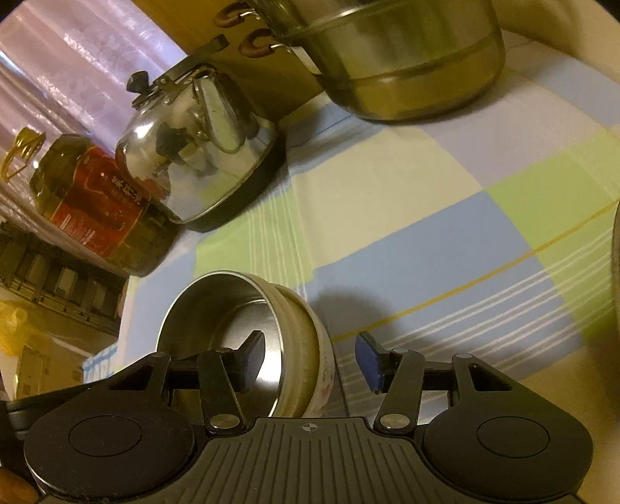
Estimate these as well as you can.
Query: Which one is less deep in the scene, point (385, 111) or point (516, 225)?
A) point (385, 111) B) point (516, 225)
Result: B) point (516, 225)
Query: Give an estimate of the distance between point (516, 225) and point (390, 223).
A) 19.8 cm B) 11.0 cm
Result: B) 11.0 cm
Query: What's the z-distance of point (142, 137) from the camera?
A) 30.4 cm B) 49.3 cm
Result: A) 30.4 cm
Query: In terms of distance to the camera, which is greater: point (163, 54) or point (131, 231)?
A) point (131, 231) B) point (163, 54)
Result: B) point (163, 54)
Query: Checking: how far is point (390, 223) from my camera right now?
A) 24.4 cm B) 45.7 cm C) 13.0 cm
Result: A) 24.4 cm
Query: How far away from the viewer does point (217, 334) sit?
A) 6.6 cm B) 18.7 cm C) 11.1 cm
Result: B) 18.7 cm
